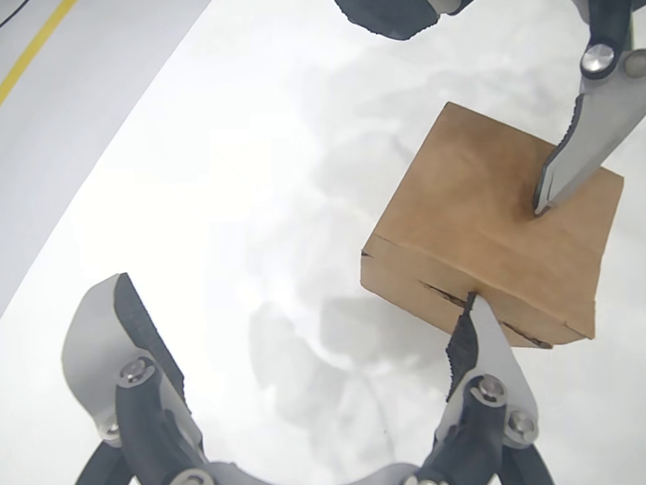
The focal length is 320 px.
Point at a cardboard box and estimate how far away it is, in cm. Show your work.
Pixel: (458, 227)
Edges: (395, 193), (597, 281)
Apparent size = sqrt((597 - 395)^2 + (281 - 193)^2) = 220 px
Physical size ≈ 8.2 cm
Depth = focal length * physical size / apparent size = 320 * 8.2 / 220 = 11.9 cm
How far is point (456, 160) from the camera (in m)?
0.121
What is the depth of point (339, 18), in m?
0.250
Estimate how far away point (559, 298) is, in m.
0.111
